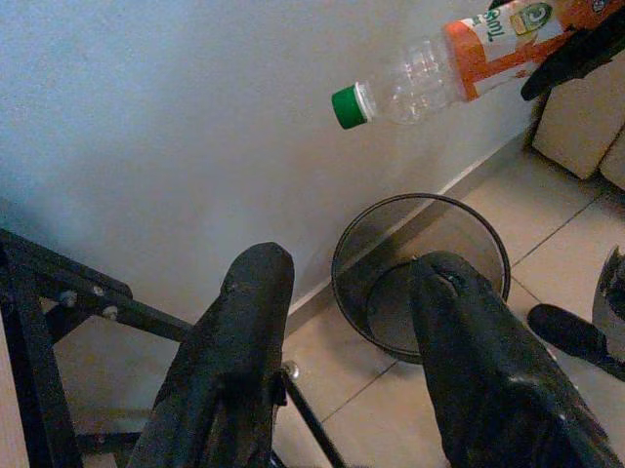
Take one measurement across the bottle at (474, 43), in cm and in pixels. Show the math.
Real span ≈ 4.5 cm
Endpoints: (464, 20), (493, 87)
Span in the image = √((493 - 464)² + (87 - 20)²) = 73 px
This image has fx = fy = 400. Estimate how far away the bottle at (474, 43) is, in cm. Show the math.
Distance from the camera = focal length · real span / span in the image = 400 · 4.5 / 73 = 24.7 cm
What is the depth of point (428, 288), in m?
0.088
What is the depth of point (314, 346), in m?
0.843
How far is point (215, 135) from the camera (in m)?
0.411
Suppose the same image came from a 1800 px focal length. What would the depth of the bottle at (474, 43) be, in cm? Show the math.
Distance from the camera = focal length · real span / span in the image = 1800 · 4.5 / 73 = 111.0 cm
